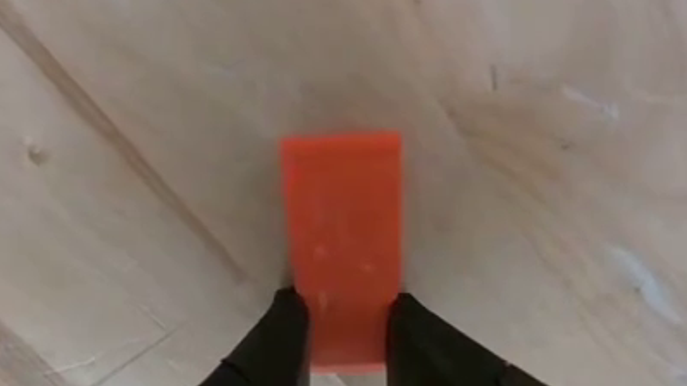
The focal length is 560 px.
please estimate depth for the small orange-red eraser located at (343,168)
Give it in cm.
=> 8.5
Looking at the small orange-red eraser located at (343,168), how wide is it? Give it in cm.
=> 1.8
